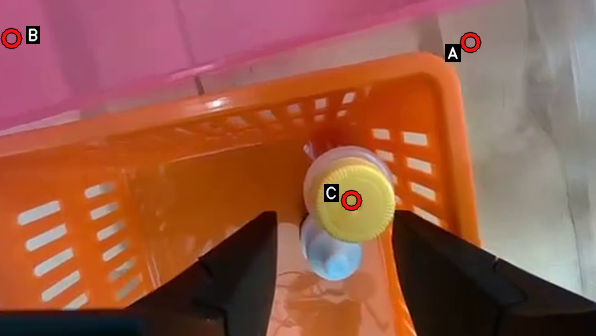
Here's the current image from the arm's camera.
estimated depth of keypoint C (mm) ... 74
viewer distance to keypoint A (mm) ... 134
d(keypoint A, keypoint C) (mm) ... 93
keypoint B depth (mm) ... 135
